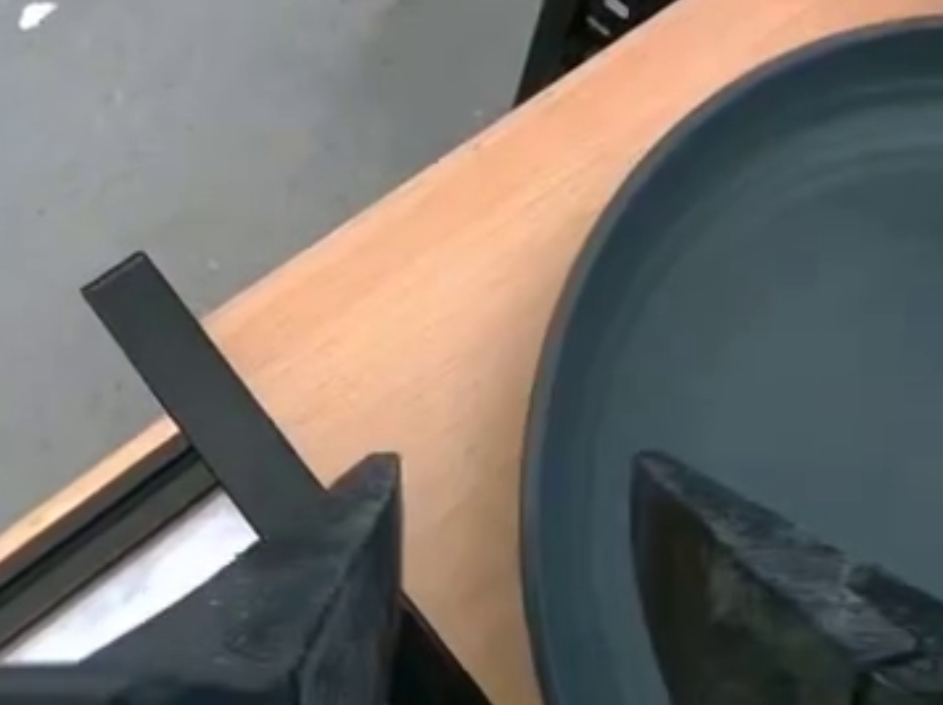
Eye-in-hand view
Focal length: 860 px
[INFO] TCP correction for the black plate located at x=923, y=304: 8.8 cm right, 0.4 cm up
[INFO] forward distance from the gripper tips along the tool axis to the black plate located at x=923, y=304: 7.2 cm
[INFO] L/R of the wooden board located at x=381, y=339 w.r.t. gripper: Left
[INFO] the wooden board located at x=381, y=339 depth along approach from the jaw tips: 5.8 cm
